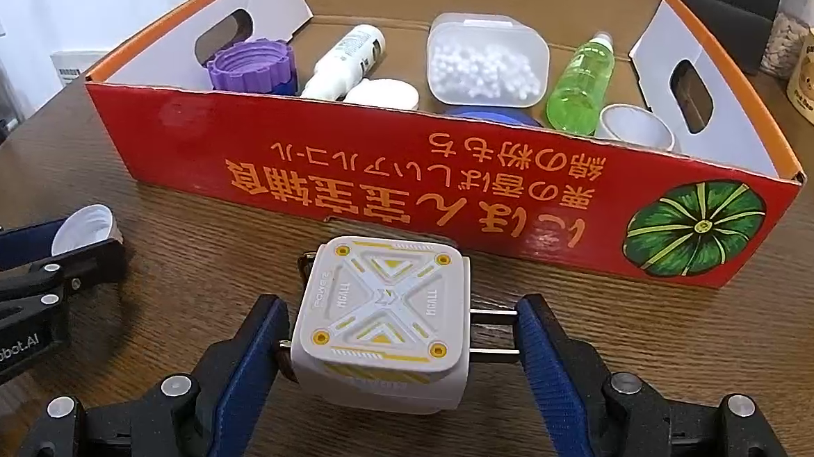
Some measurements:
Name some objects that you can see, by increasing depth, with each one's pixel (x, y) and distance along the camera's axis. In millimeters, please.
cotton swab container: [473, 59], 216 mm
green bottle: [574, 106], 217 mm
purple plastic lid: [258, 66], 236 mm
white bottle: [344, 66], 249 mm

